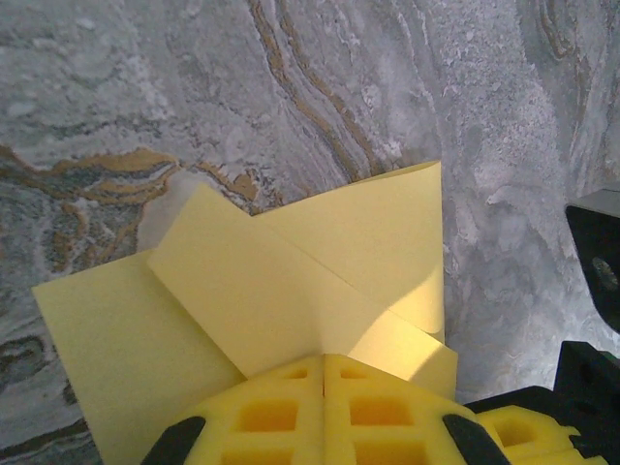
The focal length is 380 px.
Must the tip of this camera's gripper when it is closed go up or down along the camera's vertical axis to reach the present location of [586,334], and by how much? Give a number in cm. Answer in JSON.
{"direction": "down", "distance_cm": 3.3}

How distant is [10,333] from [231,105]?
51 millimetres

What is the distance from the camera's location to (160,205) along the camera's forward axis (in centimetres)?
6.5

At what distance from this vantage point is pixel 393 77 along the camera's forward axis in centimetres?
9.7

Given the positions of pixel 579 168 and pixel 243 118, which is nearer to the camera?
pixel 243 118

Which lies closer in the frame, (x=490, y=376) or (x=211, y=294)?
(x=211, y=294)

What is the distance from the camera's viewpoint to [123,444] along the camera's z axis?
0.066m

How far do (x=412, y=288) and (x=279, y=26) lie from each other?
7.7 cm

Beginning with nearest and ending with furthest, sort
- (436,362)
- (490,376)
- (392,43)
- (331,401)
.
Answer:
(331,401) < (392,43) < (436,362) < (490,376)

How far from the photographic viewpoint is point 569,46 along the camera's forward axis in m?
0.165

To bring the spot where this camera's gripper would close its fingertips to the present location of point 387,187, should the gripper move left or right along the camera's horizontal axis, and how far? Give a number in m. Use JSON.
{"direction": "right", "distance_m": 0.018}

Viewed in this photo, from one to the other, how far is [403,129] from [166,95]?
6.3 cm

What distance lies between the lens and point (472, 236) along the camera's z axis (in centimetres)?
13.5

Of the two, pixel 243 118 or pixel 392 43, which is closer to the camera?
pixel 243 118

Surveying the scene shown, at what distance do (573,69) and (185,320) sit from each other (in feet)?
0.644

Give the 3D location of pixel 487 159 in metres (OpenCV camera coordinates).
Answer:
(0.061, -0.026, 0.134)

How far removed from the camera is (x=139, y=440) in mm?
68

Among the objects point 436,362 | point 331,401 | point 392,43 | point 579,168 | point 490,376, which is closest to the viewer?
point 331,401

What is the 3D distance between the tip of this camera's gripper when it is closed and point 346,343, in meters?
0.011

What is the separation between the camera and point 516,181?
0.151m

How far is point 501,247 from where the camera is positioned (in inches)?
5.92

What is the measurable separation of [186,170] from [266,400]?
45mm

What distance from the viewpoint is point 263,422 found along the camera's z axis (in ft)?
0.239

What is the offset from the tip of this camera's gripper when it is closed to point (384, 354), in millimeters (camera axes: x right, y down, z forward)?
(19, 0, 17)

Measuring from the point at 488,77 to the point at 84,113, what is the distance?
0.398ft

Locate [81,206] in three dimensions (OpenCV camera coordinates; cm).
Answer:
(-3.6, -0.4, 5.8)

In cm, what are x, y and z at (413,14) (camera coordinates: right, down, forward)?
(2.6, -5.7, 9.9)
